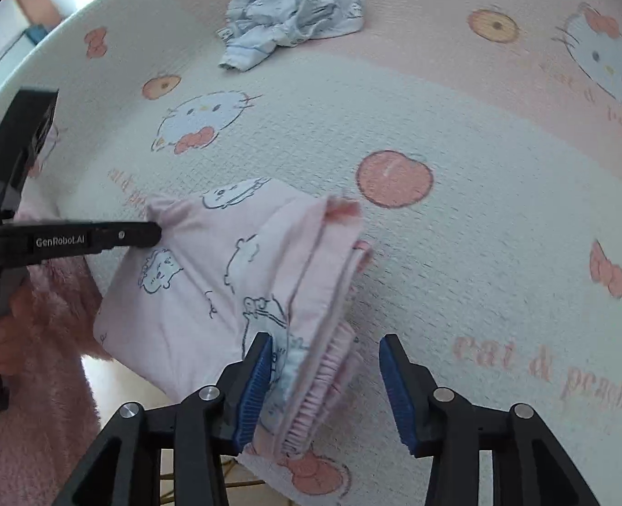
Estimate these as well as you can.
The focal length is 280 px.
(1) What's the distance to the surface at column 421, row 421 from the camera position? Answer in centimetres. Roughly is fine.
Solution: 7 centimetres
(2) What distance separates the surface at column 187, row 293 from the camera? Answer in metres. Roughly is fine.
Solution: 0.15 metres
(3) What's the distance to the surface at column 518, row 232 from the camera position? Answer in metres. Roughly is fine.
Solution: 0.15 metres
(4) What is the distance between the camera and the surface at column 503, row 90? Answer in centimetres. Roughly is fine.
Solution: 21 centimetres
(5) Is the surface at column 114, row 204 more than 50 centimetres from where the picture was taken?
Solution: No
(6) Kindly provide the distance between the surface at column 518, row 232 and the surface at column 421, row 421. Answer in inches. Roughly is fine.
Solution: 6 inches
